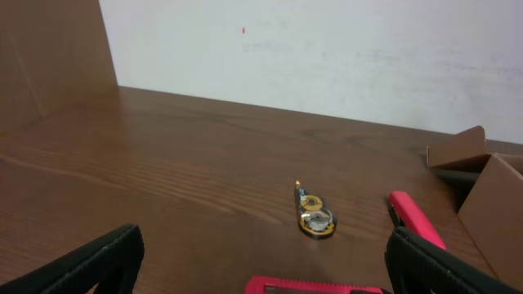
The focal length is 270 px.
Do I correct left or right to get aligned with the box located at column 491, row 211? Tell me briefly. Right, as far as I can tell.
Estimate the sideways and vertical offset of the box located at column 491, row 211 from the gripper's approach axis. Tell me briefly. Move 25.7 centimetres to the right and 12.2 centimetres down.
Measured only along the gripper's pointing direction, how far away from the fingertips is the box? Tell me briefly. About 16.4 centimetres along the axis.
